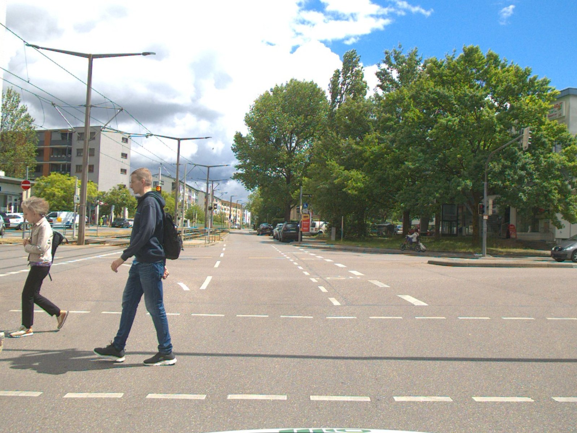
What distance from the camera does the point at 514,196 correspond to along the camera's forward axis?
3307cm

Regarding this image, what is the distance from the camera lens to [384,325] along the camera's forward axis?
8349mm

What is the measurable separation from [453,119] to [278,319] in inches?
1074

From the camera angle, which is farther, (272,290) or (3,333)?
(272,290)

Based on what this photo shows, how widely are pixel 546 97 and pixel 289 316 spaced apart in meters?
31.5

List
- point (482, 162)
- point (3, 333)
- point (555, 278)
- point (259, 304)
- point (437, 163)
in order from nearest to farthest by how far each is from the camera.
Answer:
point (3, 333) < point (259, 304) < point (555, 278) < point (482, 162) < point (437, 163)

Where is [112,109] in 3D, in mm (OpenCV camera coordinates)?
(-9292, -5367, 30845)

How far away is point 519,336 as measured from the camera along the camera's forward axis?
7638 mm

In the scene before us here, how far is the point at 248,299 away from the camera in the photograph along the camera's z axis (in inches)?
423

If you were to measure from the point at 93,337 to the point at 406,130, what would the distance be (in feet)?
104

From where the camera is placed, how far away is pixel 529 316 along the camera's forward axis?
914 cm

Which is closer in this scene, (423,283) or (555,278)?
(423,283)

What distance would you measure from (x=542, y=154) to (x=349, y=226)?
16.9 meters

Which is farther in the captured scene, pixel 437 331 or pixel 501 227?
pixel 501 227

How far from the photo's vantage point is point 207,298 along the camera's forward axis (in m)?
10.8

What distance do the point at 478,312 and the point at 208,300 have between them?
187 inches

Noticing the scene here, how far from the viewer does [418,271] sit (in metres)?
18.0

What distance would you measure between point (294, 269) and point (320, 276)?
7.62ft

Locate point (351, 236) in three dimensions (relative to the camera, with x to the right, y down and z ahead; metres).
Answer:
(5.19, 1.53, 47.66)

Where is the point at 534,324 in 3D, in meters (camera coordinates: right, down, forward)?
(3.58, 1.51, 8.46)

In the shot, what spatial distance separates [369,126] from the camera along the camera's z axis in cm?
4745

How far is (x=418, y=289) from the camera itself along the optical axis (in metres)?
12.9

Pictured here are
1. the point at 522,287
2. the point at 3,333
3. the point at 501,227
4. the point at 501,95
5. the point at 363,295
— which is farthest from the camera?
the point at 501,227
